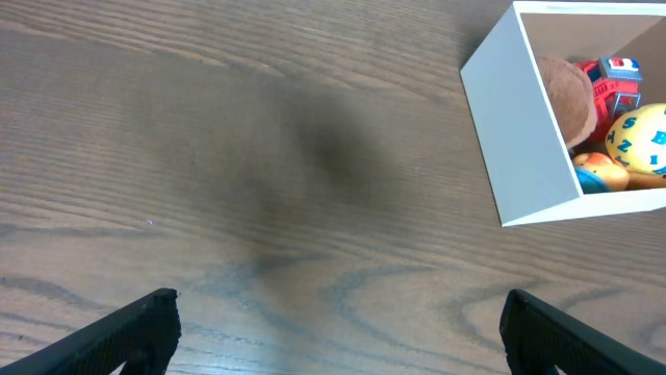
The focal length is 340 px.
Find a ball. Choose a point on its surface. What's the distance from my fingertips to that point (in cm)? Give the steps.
Where the fingertips would meet: at (333, 308), depth ~ 9.5 cm
Ball: at (637, 133), depth ~ 29.2 cm
Ahead = object depth - fingertip depth = 29.2 - 9.5 = 19.7 cm
Right of the fingertips ~ 26.4 cm
Down from the fingertips ~ -8.1 cm
Total distance = sqrt(ahead**2 + right**2 + down**2) = sqrt(19.7**2 + 26.4**2 + (-8.1)**2) = 33.9 cm
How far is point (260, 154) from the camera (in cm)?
32.9
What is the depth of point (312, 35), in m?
0.382
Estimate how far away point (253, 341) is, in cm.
27.8
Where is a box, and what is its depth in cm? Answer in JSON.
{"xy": [577, 31], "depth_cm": 34.5}
